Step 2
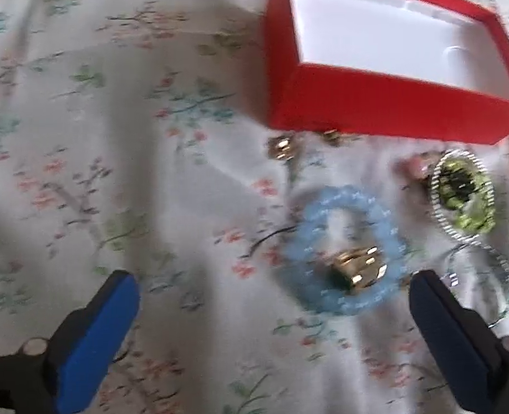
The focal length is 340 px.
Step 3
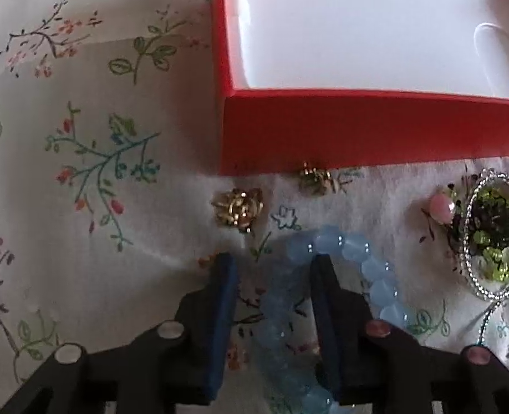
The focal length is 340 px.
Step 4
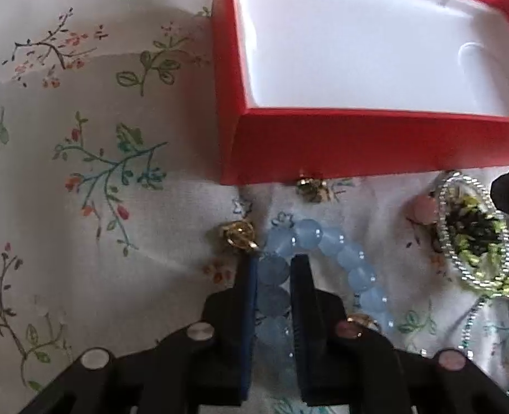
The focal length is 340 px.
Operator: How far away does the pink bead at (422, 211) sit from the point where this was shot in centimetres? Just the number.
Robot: 14.4
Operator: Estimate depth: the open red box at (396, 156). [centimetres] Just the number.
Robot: 12.4
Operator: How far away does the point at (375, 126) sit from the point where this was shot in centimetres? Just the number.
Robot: 9.4
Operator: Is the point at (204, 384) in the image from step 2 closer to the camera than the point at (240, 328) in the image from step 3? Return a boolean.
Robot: False
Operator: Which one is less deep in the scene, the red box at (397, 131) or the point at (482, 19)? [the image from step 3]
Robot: red box at (397, 131)
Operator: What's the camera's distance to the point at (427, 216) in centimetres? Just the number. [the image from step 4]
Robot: 14.4
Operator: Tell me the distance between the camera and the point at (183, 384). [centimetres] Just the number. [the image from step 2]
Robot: 14.1
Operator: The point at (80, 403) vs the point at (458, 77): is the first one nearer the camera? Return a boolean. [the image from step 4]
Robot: True
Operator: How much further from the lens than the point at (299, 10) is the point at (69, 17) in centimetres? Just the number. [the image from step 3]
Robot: 2.5
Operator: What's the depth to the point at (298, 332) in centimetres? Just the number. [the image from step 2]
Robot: 15.6
